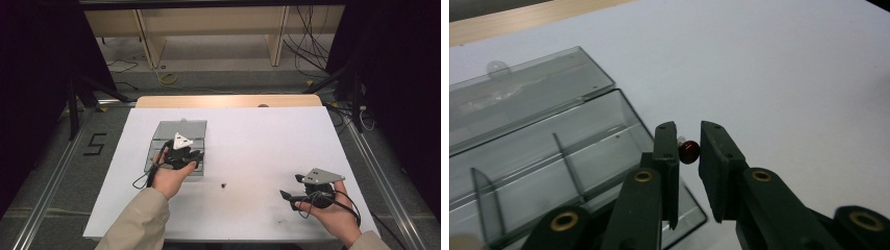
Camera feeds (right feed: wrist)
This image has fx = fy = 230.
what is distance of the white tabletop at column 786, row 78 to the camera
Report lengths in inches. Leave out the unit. 11.0
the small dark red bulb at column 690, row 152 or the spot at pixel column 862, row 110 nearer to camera small dark red bulb at column 690, row 152
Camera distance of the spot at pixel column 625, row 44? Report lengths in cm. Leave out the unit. 29.5
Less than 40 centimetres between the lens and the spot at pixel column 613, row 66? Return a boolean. True
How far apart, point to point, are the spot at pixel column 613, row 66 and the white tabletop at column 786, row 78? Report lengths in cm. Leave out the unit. 21.3
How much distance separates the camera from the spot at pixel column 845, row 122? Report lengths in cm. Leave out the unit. 24.6
